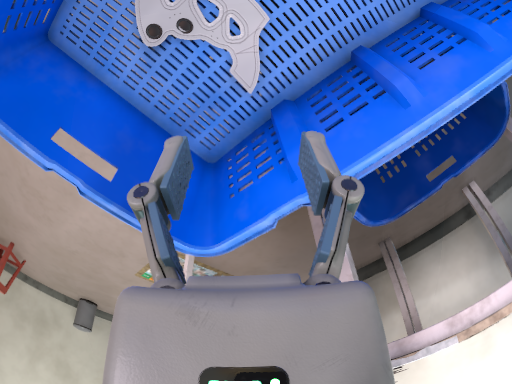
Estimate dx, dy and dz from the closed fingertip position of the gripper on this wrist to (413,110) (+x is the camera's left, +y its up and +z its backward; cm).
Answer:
(-16.0, 6.1, -5.5)

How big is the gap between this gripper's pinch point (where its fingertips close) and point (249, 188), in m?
0.17

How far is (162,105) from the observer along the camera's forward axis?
1.054ft

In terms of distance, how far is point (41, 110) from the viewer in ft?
0.64

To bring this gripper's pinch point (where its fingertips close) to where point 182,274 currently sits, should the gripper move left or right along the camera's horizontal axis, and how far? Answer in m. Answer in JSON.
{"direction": "left", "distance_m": 0.024}

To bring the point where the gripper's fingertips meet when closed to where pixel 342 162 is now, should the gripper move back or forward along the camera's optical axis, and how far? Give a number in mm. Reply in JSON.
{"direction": "forward", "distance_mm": 92}

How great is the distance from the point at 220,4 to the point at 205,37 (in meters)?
0.05

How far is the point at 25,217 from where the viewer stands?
3.634 ft

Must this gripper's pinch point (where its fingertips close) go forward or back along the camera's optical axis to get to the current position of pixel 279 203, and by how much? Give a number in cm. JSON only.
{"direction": "forward", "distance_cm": 12.7}

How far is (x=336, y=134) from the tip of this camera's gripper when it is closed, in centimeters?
15.3

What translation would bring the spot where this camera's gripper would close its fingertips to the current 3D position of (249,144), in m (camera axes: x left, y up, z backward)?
(0.003, 0.052, -0.219)

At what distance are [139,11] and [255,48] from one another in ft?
0.53

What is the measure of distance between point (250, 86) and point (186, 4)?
0.463ft

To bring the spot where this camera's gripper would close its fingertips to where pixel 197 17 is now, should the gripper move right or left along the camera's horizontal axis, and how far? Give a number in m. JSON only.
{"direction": "left", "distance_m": 0.066}

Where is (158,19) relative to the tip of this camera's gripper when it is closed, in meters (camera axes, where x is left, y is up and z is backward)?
(0.116, 0.198, -0.095)

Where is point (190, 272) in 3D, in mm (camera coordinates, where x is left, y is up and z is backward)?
(358, -440, -1230)

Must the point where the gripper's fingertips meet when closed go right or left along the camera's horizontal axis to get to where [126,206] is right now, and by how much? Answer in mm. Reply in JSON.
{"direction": "left", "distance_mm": 145}

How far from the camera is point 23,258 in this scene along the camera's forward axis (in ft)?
5.10

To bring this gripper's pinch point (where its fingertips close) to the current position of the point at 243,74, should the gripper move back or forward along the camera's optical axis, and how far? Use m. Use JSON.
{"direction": "forward", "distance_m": 0.156}

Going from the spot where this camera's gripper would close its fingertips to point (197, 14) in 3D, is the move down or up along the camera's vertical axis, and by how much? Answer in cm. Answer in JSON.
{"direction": "up", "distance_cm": 20.0}
